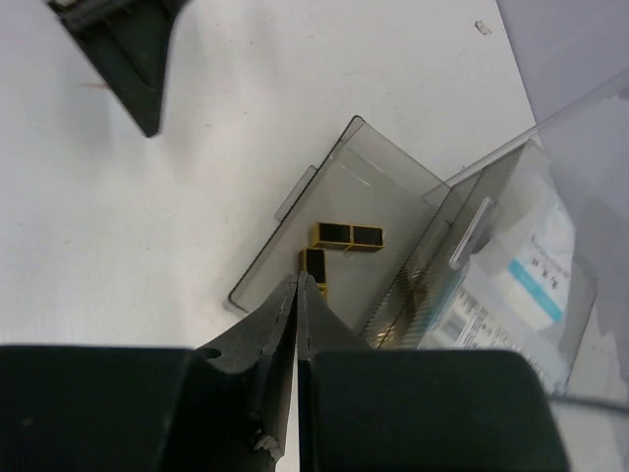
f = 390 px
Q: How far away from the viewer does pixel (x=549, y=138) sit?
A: 583 mm.
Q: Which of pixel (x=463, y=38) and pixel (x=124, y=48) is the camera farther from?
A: Pixel (x=463, y=38).
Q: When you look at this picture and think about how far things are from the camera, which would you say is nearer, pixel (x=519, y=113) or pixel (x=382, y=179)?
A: Pixel (x=382, y=179).
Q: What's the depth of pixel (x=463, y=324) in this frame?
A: 262 mm.
